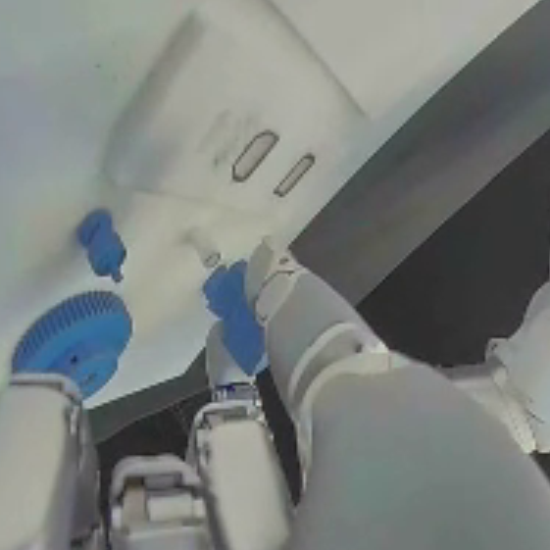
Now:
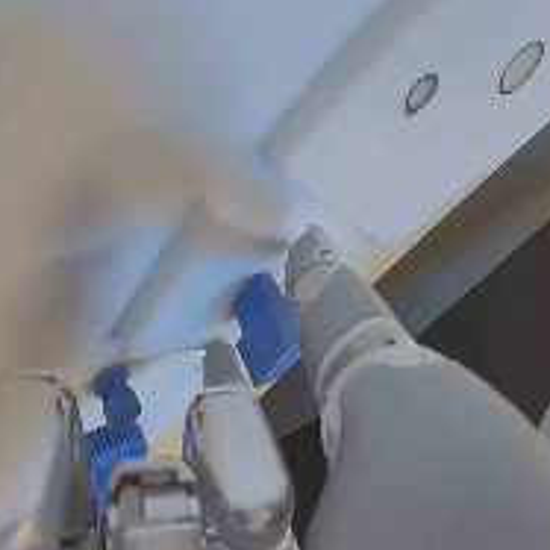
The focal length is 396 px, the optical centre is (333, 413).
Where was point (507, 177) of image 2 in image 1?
[485, 72]
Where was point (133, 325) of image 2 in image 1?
[121, 151]
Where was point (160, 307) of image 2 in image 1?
[148, 131]
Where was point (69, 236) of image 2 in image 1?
[68, 34]
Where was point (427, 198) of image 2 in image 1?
[406, 67]
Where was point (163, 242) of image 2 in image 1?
[153, 61]
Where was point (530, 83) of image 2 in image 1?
out of view
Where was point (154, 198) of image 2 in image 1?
[148, 8]
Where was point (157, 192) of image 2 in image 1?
[151, 2]
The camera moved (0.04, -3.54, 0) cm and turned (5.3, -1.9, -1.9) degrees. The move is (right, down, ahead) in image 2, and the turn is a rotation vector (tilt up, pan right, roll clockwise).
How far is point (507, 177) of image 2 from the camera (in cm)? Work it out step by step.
In image 1: (485, 72)
Lens distortion: too large to triangulate
Estimated depth ≈ 23.5 cm
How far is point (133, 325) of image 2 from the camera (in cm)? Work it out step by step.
In image 1: (121, 151)
Lens distortion: too large to triangulate
Estimated depth ≈ 10.9 cm
